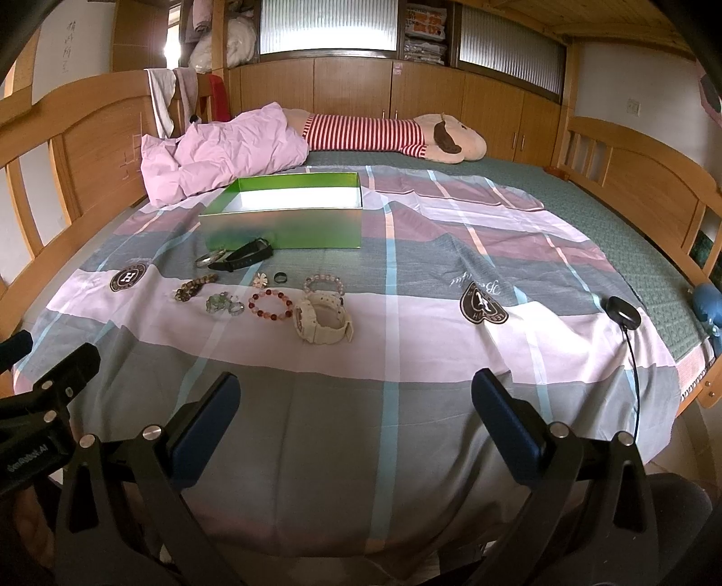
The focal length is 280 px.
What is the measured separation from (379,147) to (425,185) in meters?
0.472

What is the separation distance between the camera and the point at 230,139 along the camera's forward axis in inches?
27.50

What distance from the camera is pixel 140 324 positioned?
0.297 m

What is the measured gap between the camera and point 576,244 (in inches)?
20.35

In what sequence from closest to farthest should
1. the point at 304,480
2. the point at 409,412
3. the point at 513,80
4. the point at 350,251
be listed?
the point at 304,480
the point at 409,412
the point at 350,251
the point at 513,80

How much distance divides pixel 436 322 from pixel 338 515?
24.0 centimetres

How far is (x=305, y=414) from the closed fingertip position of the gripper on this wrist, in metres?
0.138

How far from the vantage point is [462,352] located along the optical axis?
292 millimetres

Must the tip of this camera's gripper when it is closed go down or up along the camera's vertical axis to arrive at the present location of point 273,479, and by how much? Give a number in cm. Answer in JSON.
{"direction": "down", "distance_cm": 11.6}

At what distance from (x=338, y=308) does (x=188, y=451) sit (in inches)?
10.65

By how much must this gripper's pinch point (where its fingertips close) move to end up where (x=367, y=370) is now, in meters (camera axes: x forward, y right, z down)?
(0.146, 0.009, 0.041)

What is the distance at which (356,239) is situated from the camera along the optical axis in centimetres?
43.9

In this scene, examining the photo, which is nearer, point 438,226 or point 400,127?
point 438,226

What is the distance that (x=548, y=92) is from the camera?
1.005 metres

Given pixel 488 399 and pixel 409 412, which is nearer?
pixel 488 399

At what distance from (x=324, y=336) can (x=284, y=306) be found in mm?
83

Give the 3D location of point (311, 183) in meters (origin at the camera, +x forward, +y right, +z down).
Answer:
(0.567, -0.100, -0.241)

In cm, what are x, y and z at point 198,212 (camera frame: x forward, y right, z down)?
(56.6, -37.8, -19.3)

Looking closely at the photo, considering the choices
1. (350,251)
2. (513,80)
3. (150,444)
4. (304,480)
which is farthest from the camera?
(513,80)

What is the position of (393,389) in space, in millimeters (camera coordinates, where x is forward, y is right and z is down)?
(259, 36, 93)

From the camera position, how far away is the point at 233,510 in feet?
0.515

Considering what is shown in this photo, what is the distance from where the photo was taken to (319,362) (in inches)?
11.06

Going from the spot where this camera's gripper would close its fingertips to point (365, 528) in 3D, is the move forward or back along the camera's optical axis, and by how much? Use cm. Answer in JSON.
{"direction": "forward", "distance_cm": 2.7}

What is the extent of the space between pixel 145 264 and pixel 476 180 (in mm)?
930

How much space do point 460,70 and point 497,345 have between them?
144.8cm

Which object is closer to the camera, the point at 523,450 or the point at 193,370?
the point at 523,450

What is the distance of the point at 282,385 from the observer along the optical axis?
10.12 inches
